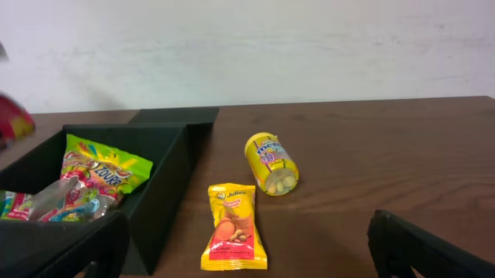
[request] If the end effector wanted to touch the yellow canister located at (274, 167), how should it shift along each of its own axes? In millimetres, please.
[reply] Measured from the fingertips in the gripper's own frame, the yellow canister located at (274, 167) lies 34 mm right, 91 mm down and 197 mm forward.
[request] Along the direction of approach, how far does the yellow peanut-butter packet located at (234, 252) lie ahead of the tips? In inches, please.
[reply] The approach-axis offset between the TCP and the yellow peanut-butter packet located at (234, 252) is 4.2 in.
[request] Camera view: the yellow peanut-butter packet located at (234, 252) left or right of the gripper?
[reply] Measured against the claw, the yellow peanut-butter packet located at (234, 252) lies left.
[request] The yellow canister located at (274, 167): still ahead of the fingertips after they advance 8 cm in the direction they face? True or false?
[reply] True.
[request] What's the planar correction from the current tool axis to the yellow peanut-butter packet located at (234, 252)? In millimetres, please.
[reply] Aligning the claw with the yellow peanut-butter packet located at (234, 252) in the gripper frame takes 11 mm left and 135 mm down.
